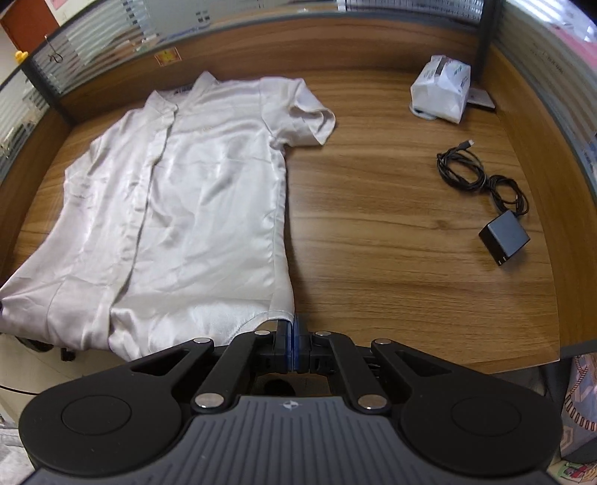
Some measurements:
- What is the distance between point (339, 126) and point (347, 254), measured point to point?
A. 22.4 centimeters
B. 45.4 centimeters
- A.
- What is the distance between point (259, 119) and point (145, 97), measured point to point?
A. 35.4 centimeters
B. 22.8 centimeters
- A.
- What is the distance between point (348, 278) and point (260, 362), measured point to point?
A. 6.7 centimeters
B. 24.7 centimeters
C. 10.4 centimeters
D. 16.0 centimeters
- B.
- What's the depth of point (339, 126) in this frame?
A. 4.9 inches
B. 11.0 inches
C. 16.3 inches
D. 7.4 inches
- C.
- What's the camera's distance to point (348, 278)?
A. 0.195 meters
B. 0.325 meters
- B.
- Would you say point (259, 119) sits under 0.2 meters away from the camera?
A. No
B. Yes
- A.
